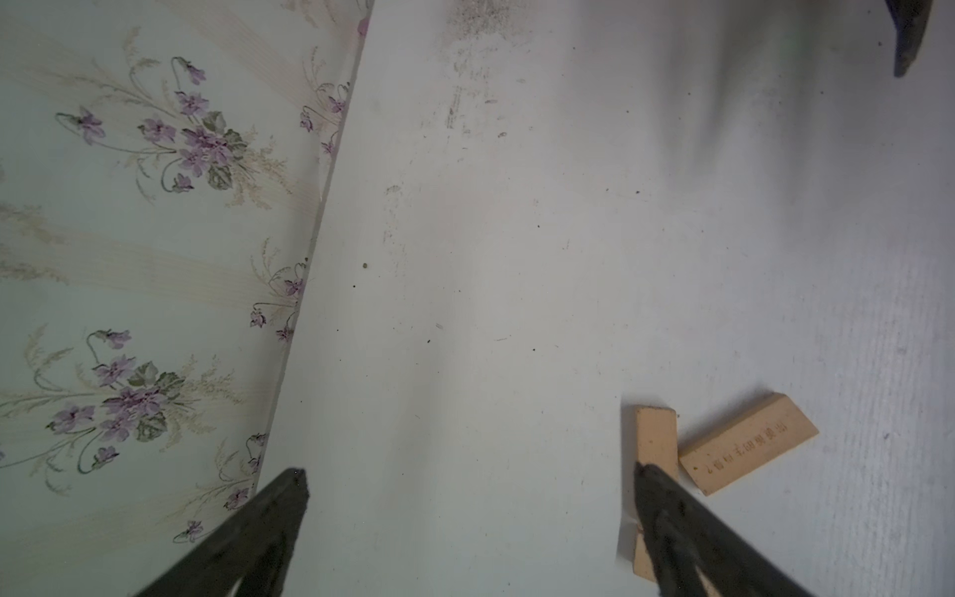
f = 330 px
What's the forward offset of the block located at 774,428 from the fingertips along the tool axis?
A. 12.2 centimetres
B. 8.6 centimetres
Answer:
B.
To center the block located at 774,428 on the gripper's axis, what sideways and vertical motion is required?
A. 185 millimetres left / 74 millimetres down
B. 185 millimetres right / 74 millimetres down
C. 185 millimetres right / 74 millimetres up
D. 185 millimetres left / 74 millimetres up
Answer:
B.
